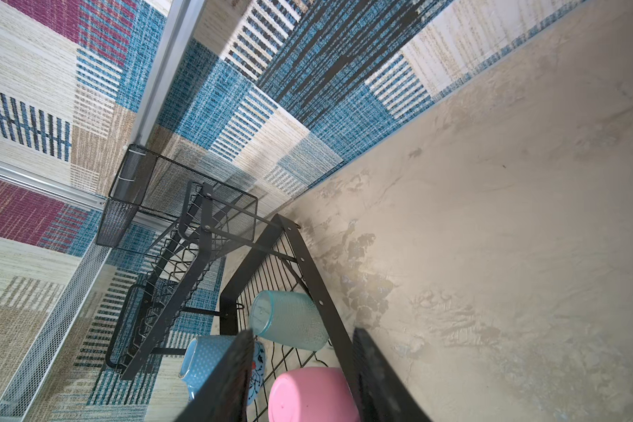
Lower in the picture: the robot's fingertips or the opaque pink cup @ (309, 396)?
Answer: the opaque pink cup @ (309, 396)
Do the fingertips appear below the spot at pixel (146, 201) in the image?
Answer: yes
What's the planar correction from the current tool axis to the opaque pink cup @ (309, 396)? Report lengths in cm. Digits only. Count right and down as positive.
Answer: (1, 20)
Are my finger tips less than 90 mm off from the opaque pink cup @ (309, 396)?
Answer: no
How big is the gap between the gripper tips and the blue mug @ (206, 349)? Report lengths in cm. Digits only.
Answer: 32
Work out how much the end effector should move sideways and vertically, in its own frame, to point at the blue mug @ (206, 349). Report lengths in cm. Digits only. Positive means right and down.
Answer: (-14, 24)
